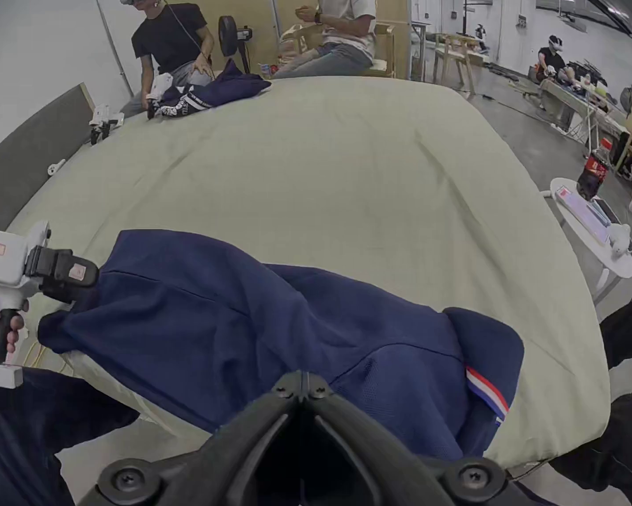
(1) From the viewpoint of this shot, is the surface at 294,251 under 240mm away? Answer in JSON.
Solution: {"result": false}
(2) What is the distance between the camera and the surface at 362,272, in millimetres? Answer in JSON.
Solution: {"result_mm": 276}
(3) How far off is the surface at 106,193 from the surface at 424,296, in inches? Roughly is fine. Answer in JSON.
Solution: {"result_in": 28}
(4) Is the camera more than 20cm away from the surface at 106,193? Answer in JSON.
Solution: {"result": true}
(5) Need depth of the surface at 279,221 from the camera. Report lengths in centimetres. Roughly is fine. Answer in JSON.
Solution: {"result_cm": 34}
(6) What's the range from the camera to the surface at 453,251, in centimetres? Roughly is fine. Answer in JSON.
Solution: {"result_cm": 28}
